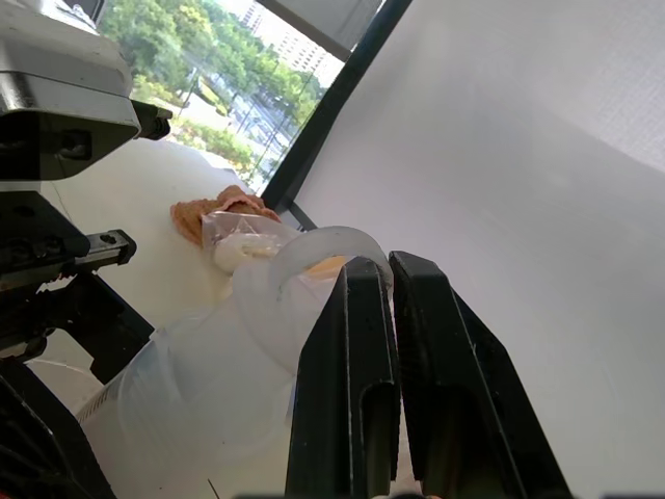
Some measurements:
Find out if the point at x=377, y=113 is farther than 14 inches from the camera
yes

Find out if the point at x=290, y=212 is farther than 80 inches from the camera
no

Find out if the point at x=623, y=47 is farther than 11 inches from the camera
yes

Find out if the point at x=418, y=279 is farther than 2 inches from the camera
yes

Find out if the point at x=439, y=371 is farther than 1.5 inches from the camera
yes

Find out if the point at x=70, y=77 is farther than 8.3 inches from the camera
no

